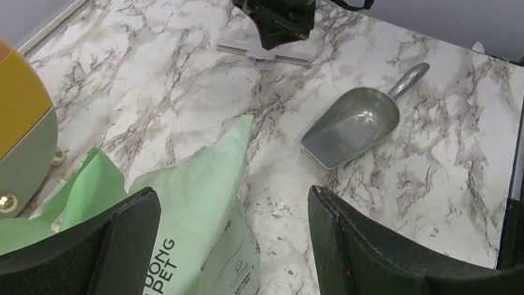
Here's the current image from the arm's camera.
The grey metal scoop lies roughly 407 millimetres from the fingertips.
